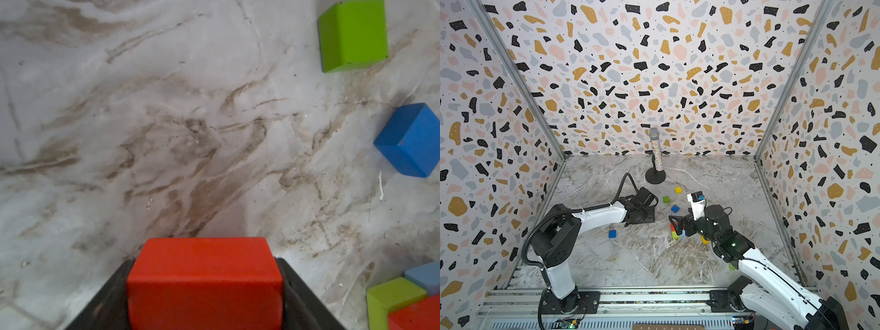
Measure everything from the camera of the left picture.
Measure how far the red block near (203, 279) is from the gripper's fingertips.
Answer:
0.7 inches
